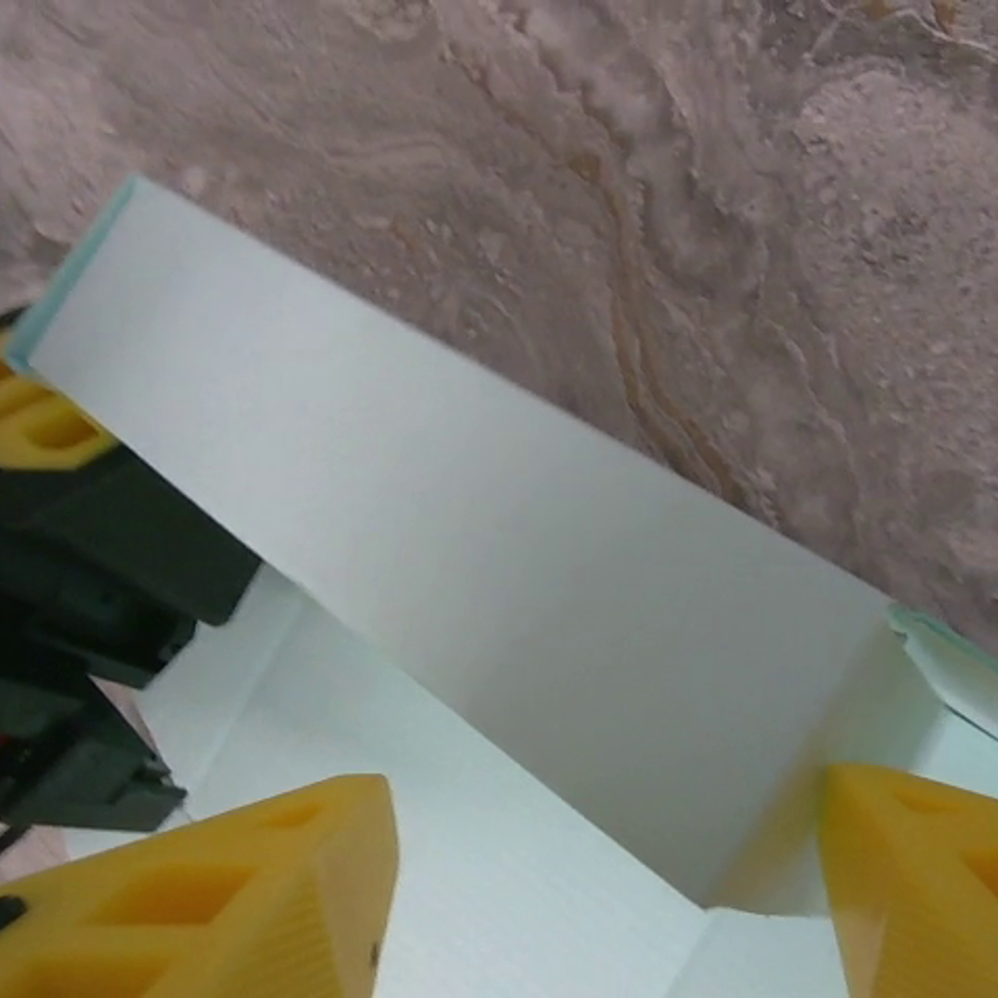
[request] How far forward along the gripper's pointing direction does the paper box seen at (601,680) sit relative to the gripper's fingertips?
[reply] about 0.6 cm
